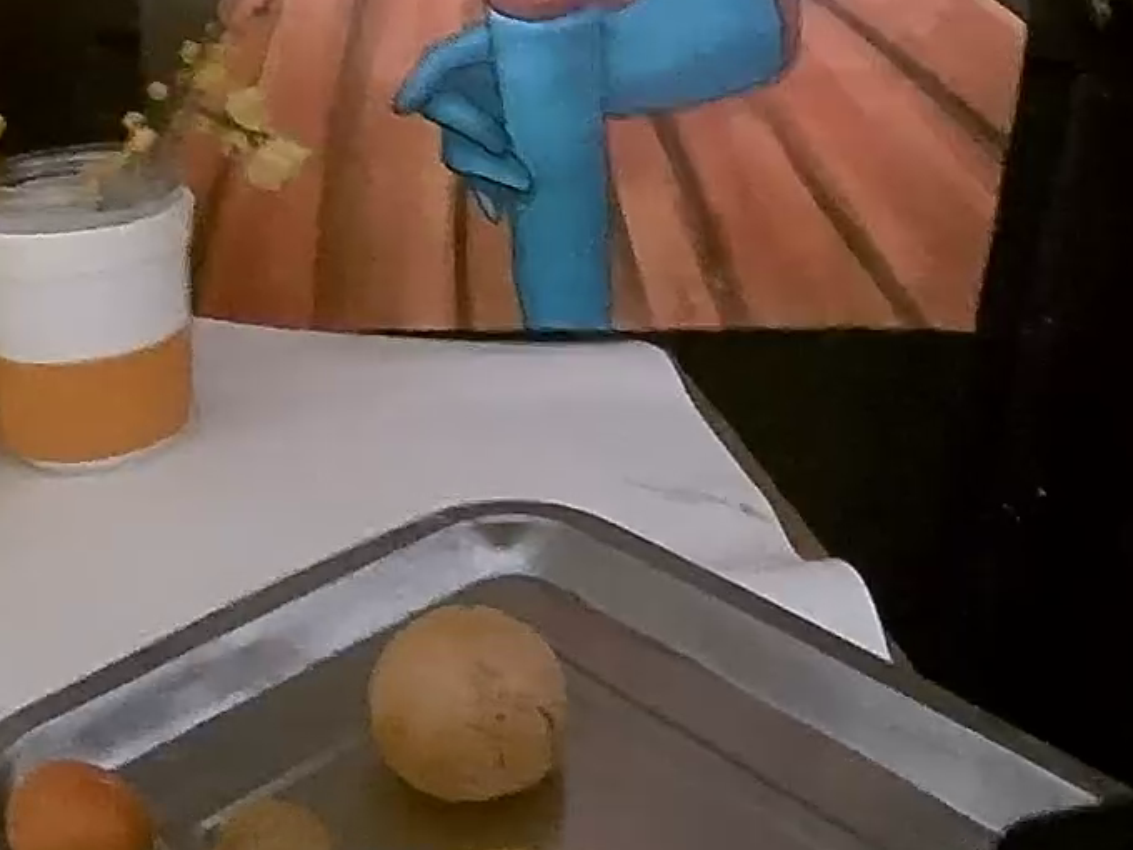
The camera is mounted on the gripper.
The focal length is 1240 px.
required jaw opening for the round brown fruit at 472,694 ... 4.5 centimeters
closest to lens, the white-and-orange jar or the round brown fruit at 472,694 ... the round brown fruit
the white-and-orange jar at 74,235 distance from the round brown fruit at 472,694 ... 22.9 centimeters
